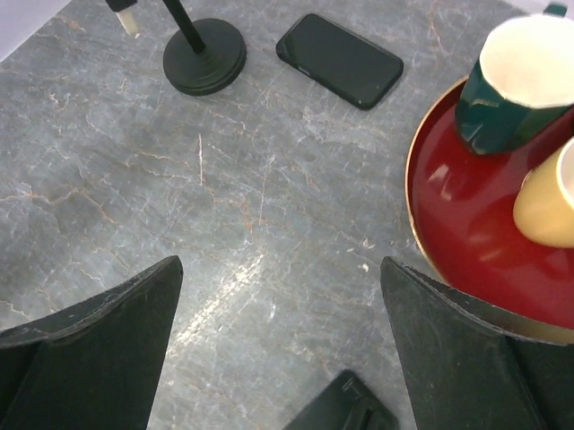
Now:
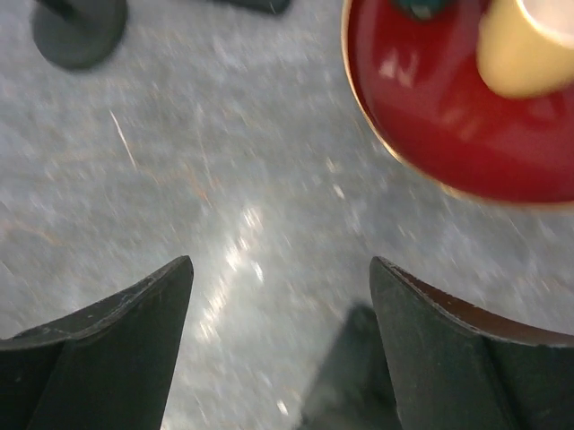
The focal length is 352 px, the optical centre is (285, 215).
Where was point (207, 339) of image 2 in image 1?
[205, 352]
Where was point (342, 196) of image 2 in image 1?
[366, 270]
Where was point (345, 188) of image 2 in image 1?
[371, 265]
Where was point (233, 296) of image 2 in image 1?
[242, 323]
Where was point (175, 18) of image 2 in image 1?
[280, 81]
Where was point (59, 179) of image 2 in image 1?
[134, 169]
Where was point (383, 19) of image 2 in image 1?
[446, 143]
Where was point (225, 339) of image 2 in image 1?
[220, 358]
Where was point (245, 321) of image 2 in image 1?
[244, 348]
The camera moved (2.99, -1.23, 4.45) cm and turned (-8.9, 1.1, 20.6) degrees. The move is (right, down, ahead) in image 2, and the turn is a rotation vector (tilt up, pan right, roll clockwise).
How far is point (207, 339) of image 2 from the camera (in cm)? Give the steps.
Match in image 1: (205, 352)
Lens distortion: small
Without the rotation = (205, 352) rotated by (8.9, -1.1, -20.6) degrees = (244, 313)
Parallax in x = 244 - 207 = 37 px
Pixels from centre = 244 - 285 = -41 px
Depth = (focal length · move right - pixels from centre · move ahead) / parallax = (352 · 2.99 - (-41) · 4.45) / 37 = (1052.48 - (-182.45)) / 37 = 1234.93 / 37 = 33.4 cm
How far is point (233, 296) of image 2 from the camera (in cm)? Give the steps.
Match in image 1: (242, 323)
Lens distortion: small
Without the rotation = (242, 323) rotated by (8.9, -1.1, -20.6) degrees = (267, 276)
Parallax in x = 267 - 233 = 34 px
Pixels from centre = 267 - 285 = -18 px
Depth = (focal length · move right - pixels from centre · move ahead) / parallax = (352 · 2.99 - (-18) · 4.45) / 34 = (1052.48 - (-80.1)) / 34 = 1132.58 / 34 = 33.3 cm
